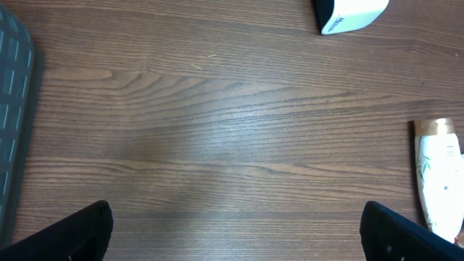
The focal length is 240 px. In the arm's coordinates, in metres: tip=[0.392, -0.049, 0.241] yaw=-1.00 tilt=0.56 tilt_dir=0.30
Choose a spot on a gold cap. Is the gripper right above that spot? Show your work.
Gold cap: at (438, 126)
Where the gripper would land: (204, 168)
Offset right in the image ≈ 0.352 m
Offset up in the image ≈ 0.067 m
Image right, in the arm's axes = (cos(yaw), sin(yaw)) = (cos(-1.00), sin(-1.00)) = (0.540, -0.841)
Image up, in the arm's axes = (-sin(yaw), cos(yaw)) = (0.841, 0.540)
Move = offset right × image right + offset up × image up = 0.352 × (0.540, -0.841) + 0.067 × (0.841, 0.540) = (0.246, -0.260) m
New position = tip + move = (0.392, -0.049) + (0.246, -0.260) = (0.638, -0.309) m
Length of the move = √(0.246² + (-0.260)²) = 0.358 m
Lined up (within 0.02 m)? 0.358 ≥ 0.02, so no
